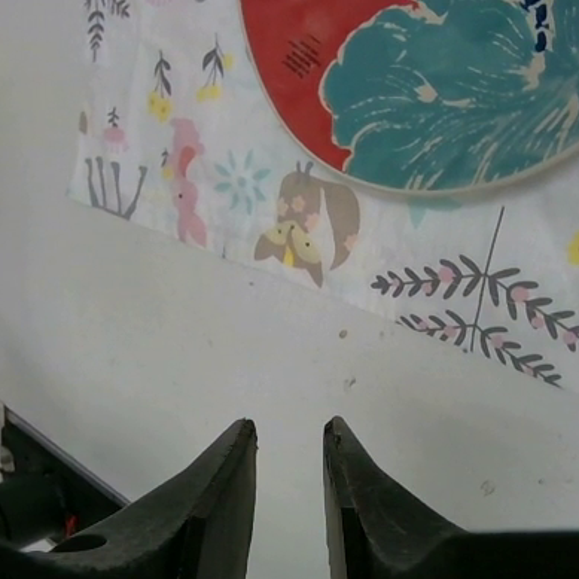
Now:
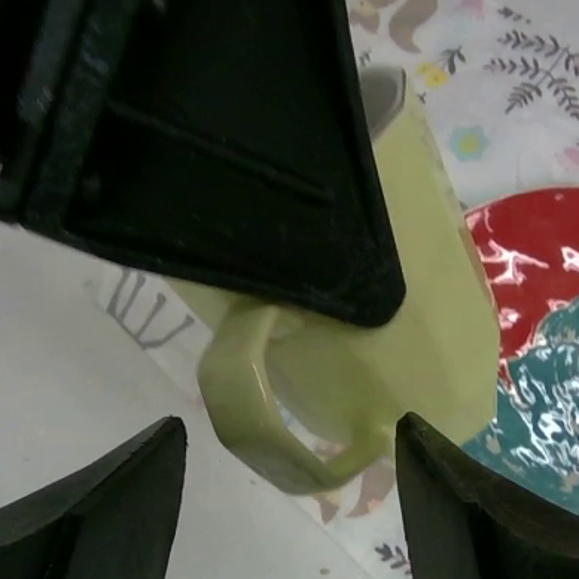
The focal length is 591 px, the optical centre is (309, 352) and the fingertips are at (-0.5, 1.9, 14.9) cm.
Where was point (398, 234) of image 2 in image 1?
out of view
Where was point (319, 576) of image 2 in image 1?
[341, 342]
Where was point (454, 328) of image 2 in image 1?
out of view
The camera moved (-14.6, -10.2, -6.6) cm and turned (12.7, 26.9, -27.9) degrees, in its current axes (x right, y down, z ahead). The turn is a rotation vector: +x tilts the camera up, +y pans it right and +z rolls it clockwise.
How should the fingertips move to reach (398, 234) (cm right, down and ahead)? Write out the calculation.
In image 1: out of view, so can't triangulate
Depth by eye: about 14.1 cm
Right of the camera = (x - centre x) * depth / focal length = (398 - 309) * 14.1 / 591 = 2.1 cm
Down from the camera = (y - centre y) * depth / focal length = (234 - 352) * 14.1 / 591 = -2.8 cm
Offset = (right, down, depth) - fingertips = (2.1, -2.8, 14.1) - (-0.5, 1.9, 14.9) = (2.6, -4.7, -0.8) cm
Would closing now pinch that exact spot? no
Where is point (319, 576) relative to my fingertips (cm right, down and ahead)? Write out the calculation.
In image 1: (341, 342)
Lens distortion: small
With the camera's turn undone = (341, 342) rotated by (-12.7, -26.9, 27.9) degrees = (23, 422)
Shift in x = 23 - 319 = -296 px
Pixels from centre = 23 - 309 = -286 px
Depth = (focal length * move right - pixels from centre * move ahead) / shift = (591 * (-14.6) - (-286) * (-6.6)) / (-296) = (-8628.6 - 1887.6) / (-296) = -10516.2 / (-296) = 35.5 cm
Right of the camera = (x - centre x) * depth / focal length = (319 - 309) * 35.5 / 591 = 0.6 cm
Down from the camera = (y - centre y) * depth / focal length = (576 - 352) * 35.5 / 591 = 13.5 cm
Offset = (right, down, depth) - fingertips = (0.6, 13.5, 35.5) - (-0.5, 1.9, 14.9) = (1.1, 11.6, 20.6) cm
Would closing now pinch that exact spot? no
